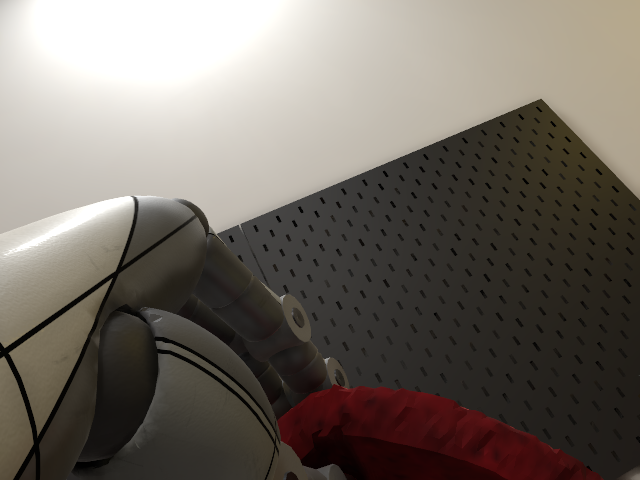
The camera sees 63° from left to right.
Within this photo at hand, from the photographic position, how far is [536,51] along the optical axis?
104.3 cm

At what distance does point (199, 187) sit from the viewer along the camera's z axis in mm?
904

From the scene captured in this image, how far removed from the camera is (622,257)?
31.34 inches

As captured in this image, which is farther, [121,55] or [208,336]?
[121,55]

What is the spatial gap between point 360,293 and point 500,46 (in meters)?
0.62

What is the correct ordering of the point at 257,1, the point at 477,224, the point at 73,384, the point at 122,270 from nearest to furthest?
the point at 73,384 → the point at 122,270 → the point at 477,224 → the point at 257,1

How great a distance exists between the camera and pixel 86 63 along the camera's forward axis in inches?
42.15

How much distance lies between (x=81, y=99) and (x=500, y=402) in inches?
36.30

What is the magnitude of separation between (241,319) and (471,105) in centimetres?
92.1

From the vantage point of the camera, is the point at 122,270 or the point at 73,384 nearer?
the point at 73,384

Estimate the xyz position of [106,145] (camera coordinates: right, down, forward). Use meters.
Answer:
(-0.393, -0.174, 0.959)

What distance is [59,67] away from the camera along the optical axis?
1.07m

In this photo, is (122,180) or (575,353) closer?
(575,353)

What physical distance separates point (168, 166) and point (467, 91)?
577 mm

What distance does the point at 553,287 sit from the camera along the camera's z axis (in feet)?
2.54

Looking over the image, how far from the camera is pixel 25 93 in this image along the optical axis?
1.03 metres

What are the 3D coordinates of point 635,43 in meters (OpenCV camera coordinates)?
(0.633, -0.394, 1.045)

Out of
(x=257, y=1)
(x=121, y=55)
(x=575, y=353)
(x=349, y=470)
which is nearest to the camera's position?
(x=349, y=470)

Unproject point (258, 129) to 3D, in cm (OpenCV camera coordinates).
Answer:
(-11.4, -20.5, 96.6)

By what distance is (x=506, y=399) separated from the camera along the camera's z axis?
2.328 feet

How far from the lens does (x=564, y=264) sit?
0.79 metres

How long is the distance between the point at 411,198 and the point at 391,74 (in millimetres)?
304

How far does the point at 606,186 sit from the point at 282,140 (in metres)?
0.56
